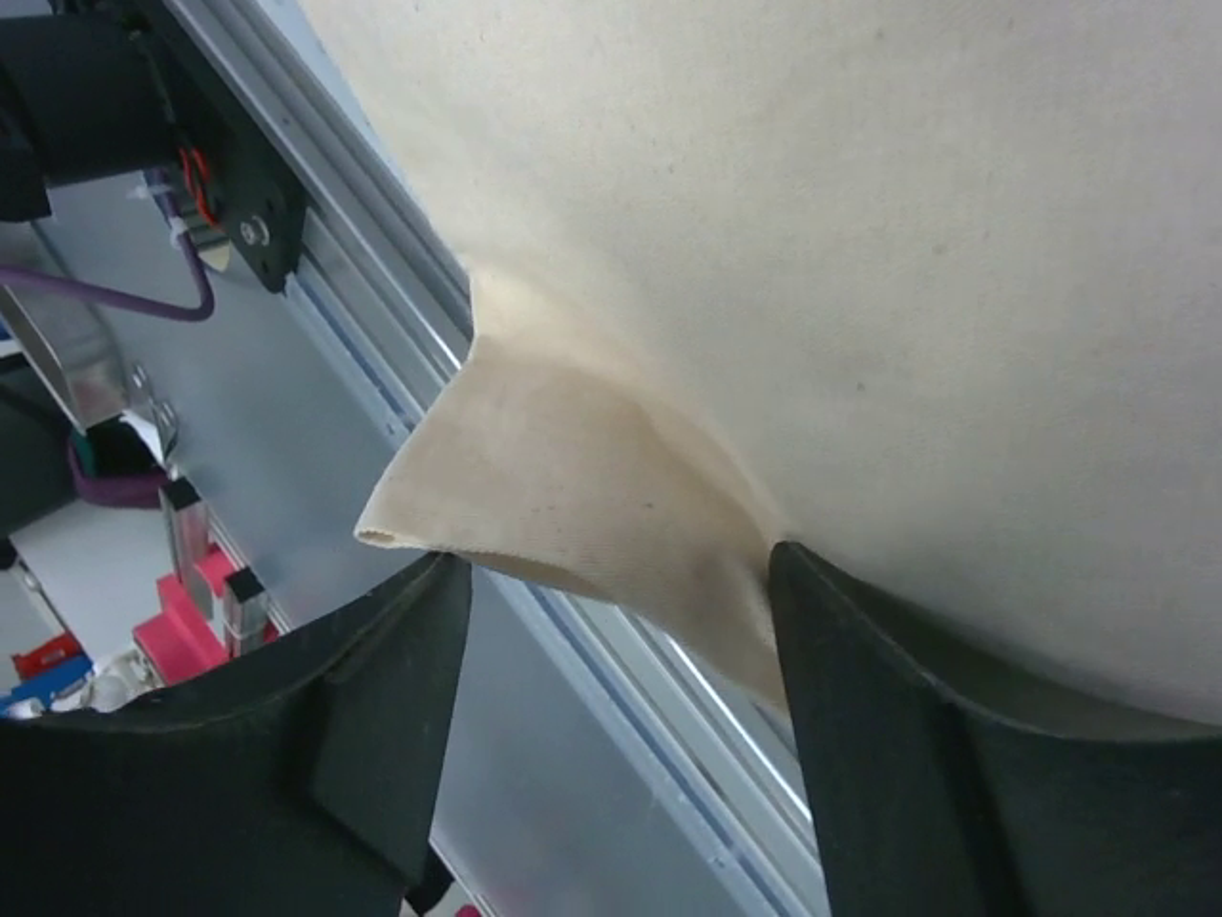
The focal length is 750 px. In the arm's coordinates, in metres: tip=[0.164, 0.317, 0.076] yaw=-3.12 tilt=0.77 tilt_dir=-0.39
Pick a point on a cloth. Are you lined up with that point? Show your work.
Cloth: pixel (715, 363)
Where the gripper would land if lowered straight down: (619, 560)
Error right in the picture: about 0.013 m
Error up in the picture: about 0.044 m
Picture right, in the arm's axes = (cos(yaw), sin(yaw)) = (cos(-3.12), sin(-3.12)) = (-1.000, -0.022)
Picture up, in the arm's axes = (-sin(yaw), cos(yaw)) = (0.022, -1.000)
Move = error right * picture right + error up * picture up = 0.013 * (-1.000, -0.022) + 0.044 * (0.022, -1.000) = (-0.012, -0.044) m
New position = tip + move = (0.164, 0.317) + (-0.012, -0.044) = (0.152, 0.273) m
Length of the move = sqrt((-0.012)^2 + (-0.044)^2) = 0.046 m
Lined up (within 0.02 m)? 0.046 >= 0.02, so no
